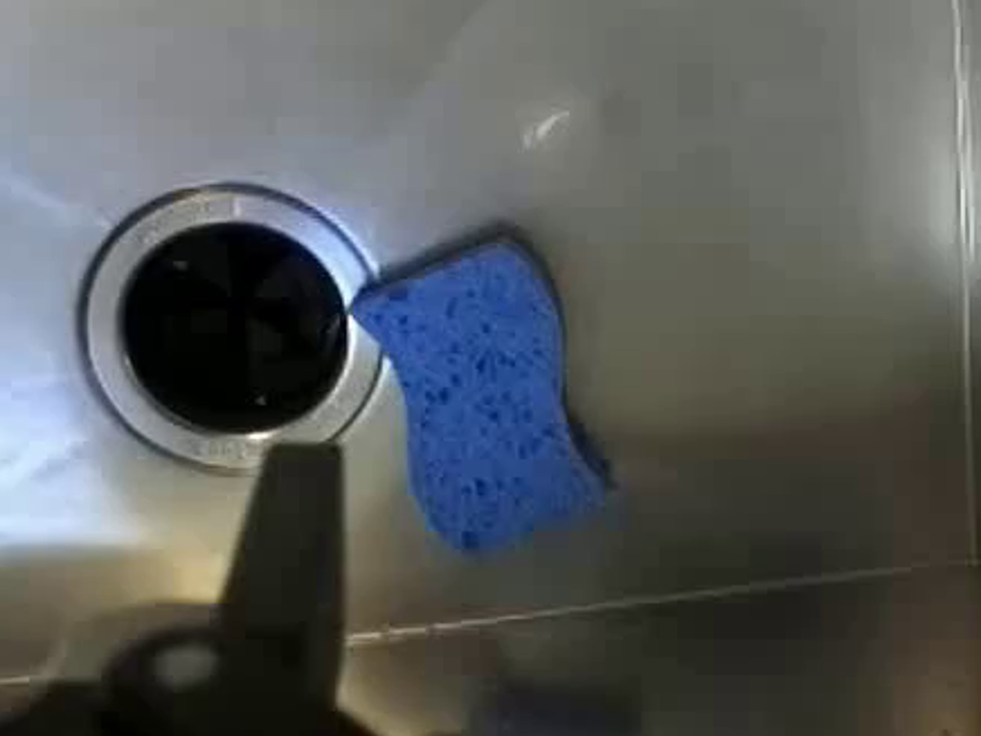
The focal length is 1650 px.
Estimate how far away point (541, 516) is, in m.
0.649
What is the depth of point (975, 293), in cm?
63.1
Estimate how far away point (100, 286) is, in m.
0.635
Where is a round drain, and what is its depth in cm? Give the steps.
Location: (237, 363)
Endpoints: (213, 190), (244, 470)
Size in pixels = sqrt((244 - 213)^2 + (470 - 190)^2) = 282 px
Actual size ≈ 11.4 cm
Depth = focal length * actual size / size in pixels = 1650 * 11.4 / 282 = 66.7 cm
